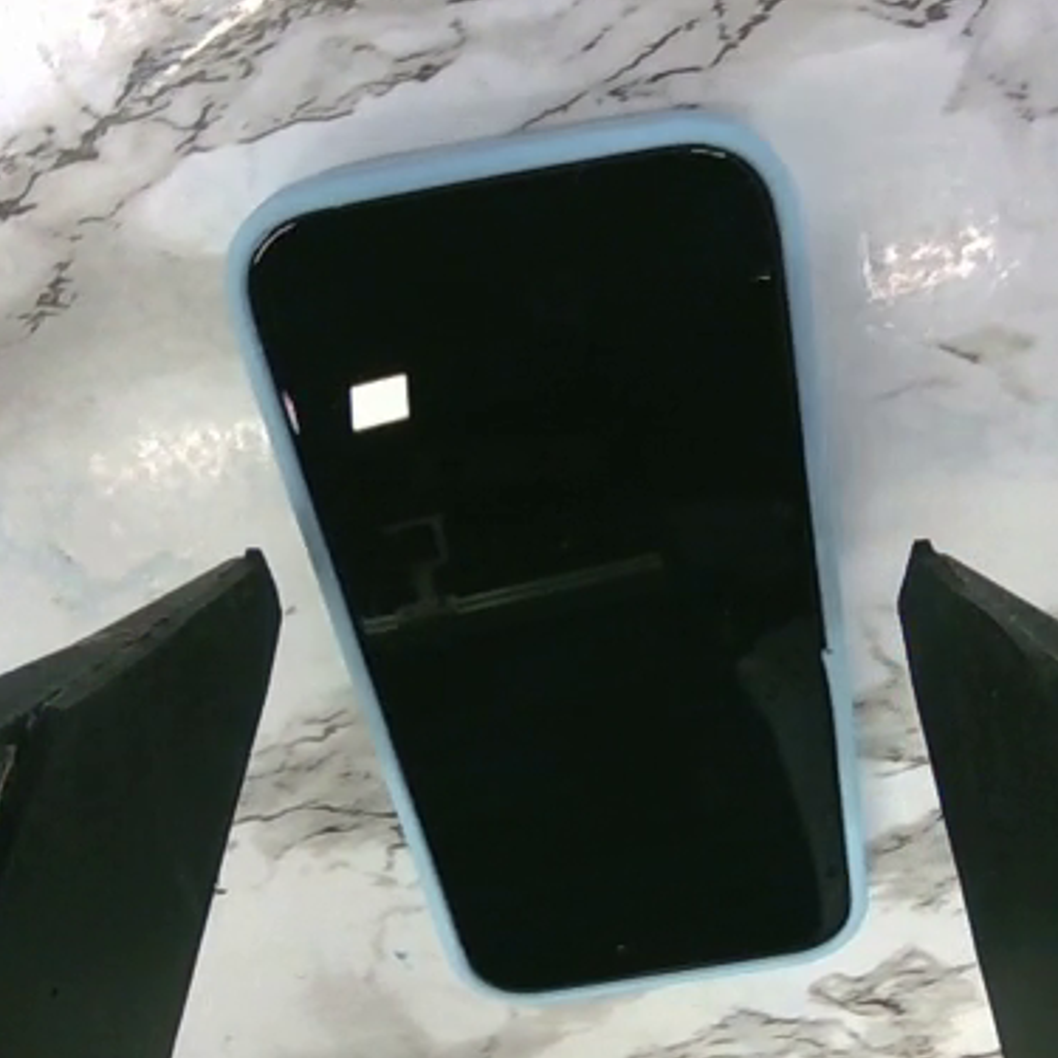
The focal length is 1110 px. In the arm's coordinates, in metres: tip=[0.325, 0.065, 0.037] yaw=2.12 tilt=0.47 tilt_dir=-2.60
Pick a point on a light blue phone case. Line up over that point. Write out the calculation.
Light blue phone case: pixel (514, 153)
Where the gripper would land: (588, 544)
Gap right in the image ≈ -0.008 m
Gap up in the image ≈ 0.055 m
Image right, in the arm's axes = (cos(yaw), sin(yaw)) = (cos(2.12), sin(2.12)) = (-0.522, 0.853)
Image up, in the arm's axes = (-sin(yaw), cos(yaw)) = (-0.853, -0.522)
Move = gap right × image right + gap up × image up = -0.008 × (-0.522, 0.853) + 0.055 × (-0.853, -0.522) = (-0.043, -0.036) m
New position = tip + move = (0.325, 0.065) + (-0.043, -0.036) = (0.282, 0.029) m
Length of the move = √((-0.043)² + (-0.036)²) = 0.056 m
Already lined up (within 0.02 m)? 0.056 ≥ 0.02, so no
